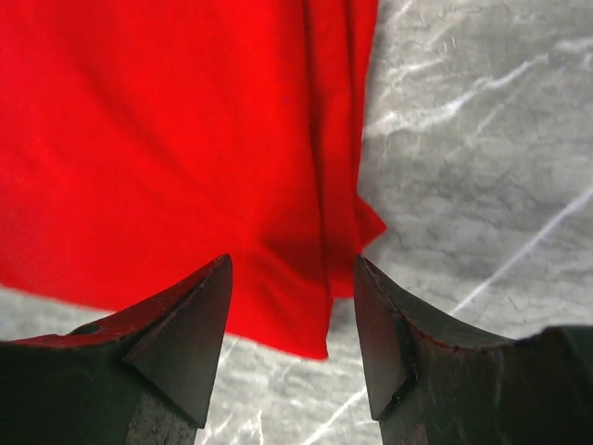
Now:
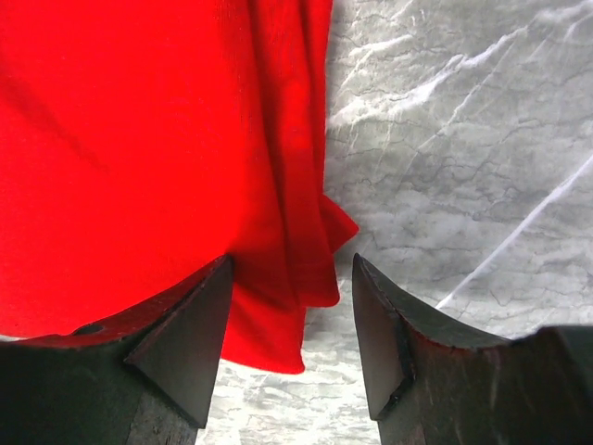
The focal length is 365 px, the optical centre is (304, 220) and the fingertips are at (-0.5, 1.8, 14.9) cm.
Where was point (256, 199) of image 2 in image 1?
[297, 198]
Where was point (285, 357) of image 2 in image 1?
[312, 346]
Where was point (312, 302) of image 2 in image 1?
[341, 294]
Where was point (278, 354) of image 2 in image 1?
[305, 343]
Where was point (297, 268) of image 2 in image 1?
[330, 262]
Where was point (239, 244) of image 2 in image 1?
[279, 237]
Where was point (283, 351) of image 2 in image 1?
[310, 340]
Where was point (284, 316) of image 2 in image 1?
[314, 306]
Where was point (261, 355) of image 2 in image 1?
[290, 343]
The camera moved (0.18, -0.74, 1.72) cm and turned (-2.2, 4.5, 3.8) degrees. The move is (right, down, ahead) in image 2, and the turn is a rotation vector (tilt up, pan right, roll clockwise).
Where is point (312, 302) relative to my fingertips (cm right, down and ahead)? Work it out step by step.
Same point in image 1: (341, 294)
Lens distortion: small
With the camera's turn undone = (341, 294) rotated by (2.2, -4.5, -3.8) degrees = (316, 278)
Disparity in y = 278 - 302 = -24 px
Pixels from centre = 278 - 220 = 58 px
Depth = (focal length * move down - pixels from centre * move ahead) / disparity = (365 * (-0.74) - 58 * 1.72) / (-24) = (-270.1 - 99.76) / (-24) = -369.86 / (-24) = 15.4 cm
Right of the camera = (x - centre x) * depth / focal length = (312 - 304) * 15.4 / 365 = 0.3 cm
Down from the camera = (y - centre y) * depth / focal length = (302 - 220) * 15.4 / 365 = 3.5 cm
Offset = (right, down, depth) - fingertips = (0.3, 3.5, 15.4) - (-0.5, 1.8, 14.9) = (0.8, 1.7, 0.5) cm
Between the fingers? maybe
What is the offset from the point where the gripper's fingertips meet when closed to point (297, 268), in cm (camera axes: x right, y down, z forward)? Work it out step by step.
Same point in image 1: (330, 262)
Lens distortion: small
With the camera's turn undone = (330, 262) rotated by (2.2, -4.5, -3.8) degrees = (304, 247)
Disparity in y = 247 - 268 = -21 px
Pixels from centre = 247 - 220 = 27 px
Depth = (focal length * move down - pixels from centre * move ahead) / disparity = (365 * (-0.74) - 27 * 1.72) / (-21) = (-270.1 - 46.44) / (-21) = -316.54 / (-21) = 15.1 cm
Right of the camera = (x - centre x) * depth / focal length = (297 - 304) * 15.1 / 365 = -0.3 cm
Down from the camera = (y - centre y) * depth / focal length = (268 - 220) * 15.1 / 365 = 2.0 cm
Offset = (right, down, depth) - fingertips = (-0.3, 2.0, 15.1) - (-0.5, 1.8, 14.9) = (0.2, 0.2, 0.2) cm
Between the fingers? yes
